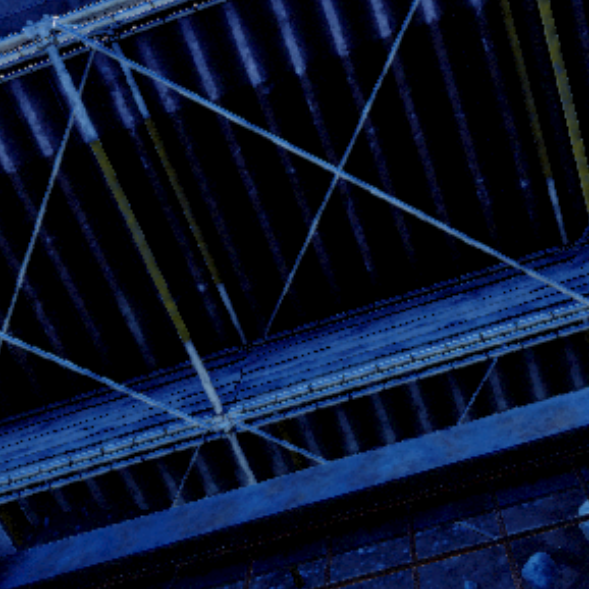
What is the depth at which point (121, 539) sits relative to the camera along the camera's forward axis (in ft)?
13.7

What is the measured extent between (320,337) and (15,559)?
4.01m

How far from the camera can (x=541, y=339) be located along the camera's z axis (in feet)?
20.1

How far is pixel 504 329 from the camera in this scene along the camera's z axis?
20.1 ft

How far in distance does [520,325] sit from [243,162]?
3.52m

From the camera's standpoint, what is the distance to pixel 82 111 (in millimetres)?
5709

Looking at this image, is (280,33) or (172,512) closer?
(172,512)

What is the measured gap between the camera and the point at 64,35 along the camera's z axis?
5.48 meters

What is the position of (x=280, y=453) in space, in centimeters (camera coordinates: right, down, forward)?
(-14, 205, 887)

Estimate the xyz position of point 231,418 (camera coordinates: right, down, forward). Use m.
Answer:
(-0.60, 1.21, 6.76)

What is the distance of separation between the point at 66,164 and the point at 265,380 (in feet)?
11.0

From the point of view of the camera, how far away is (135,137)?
7412 mm

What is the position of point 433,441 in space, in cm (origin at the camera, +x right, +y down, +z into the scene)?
(82, 84, 381)

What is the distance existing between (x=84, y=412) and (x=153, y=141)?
340cm

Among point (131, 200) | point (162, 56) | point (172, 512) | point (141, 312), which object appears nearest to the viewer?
point (172, 512)

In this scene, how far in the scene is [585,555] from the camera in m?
6.34

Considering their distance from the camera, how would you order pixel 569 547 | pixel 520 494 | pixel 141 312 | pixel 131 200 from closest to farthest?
pixel 520 494 → pixel 569 547 → pixel 131 200 → pixel 141 312

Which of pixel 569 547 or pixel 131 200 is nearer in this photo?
pixel 569 547

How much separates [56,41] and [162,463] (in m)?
5.62

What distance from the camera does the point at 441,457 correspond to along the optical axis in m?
3.65

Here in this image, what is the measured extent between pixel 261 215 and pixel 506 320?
3025 millimetres

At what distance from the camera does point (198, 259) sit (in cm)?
795

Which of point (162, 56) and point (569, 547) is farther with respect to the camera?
point (162, 56)
